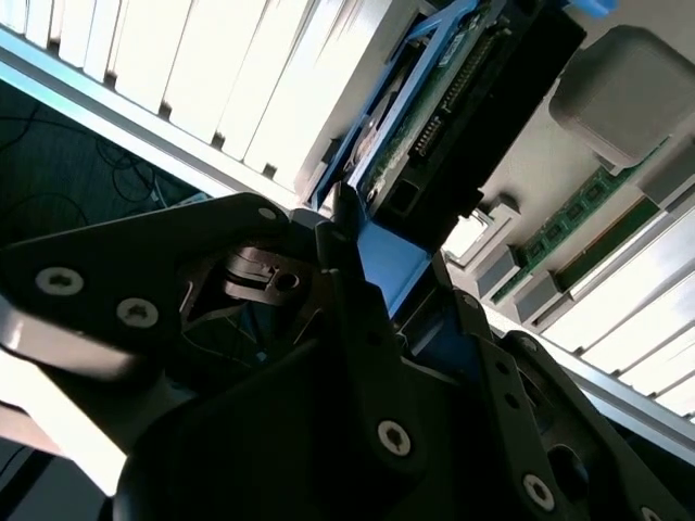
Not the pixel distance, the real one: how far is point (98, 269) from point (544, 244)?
26.7 centimeters

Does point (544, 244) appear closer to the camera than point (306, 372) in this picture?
No

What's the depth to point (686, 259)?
28.8 centimeters

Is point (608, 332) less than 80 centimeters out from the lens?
Yes

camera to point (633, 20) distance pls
21.7 centimeters

